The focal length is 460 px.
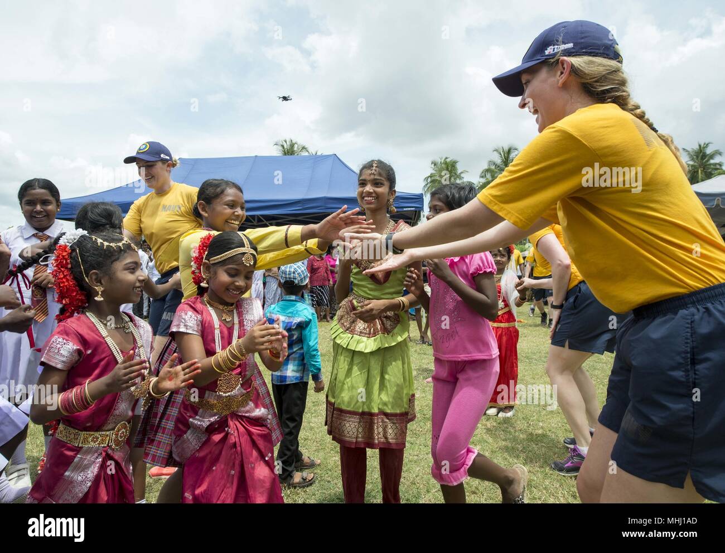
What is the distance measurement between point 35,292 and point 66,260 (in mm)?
642

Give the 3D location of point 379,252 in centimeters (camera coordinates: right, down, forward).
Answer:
(9, -12, 229)

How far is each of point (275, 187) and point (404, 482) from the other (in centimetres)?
956

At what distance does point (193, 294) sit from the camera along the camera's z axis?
2670 millimetres

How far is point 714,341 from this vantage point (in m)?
1.45

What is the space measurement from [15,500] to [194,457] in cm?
200

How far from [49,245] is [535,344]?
880cm

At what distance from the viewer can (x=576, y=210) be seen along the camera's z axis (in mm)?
1762

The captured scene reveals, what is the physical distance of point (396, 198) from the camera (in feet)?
34.1

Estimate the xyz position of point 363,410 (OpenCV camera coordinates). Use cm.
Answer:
(0, 79, 269)

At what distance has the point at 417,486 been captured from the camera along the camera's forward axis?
136 inches

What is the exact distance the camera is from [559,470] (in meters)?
3.79

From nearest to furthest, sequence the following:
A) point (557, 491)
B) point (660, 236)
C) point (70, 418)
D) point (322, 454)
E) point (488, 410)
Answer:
point (660, 236) < point (70, 418) < point (557, 491) < point (322, 454) < point (488, 410)

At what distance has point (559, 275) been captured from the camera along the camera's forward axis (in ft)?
11.7

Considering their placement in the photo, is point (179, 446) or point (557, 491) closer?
point (179, 446)

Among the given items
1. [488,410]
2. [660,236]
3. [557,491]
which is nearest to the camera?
[660,236]

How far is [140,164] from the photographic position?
4.14 metres

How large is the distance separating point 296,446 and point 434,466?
1335mm

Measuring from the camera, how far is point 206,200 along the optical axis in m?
2.98

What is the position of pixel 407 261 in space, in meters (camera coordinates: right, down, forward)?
(0.23, -0.08, 2.33)

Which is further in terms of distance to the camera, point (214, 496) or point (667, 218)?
point (214, 496)

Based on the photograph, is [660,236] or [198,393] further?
[198,393]

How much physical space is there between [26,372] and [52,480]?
6.20 feet
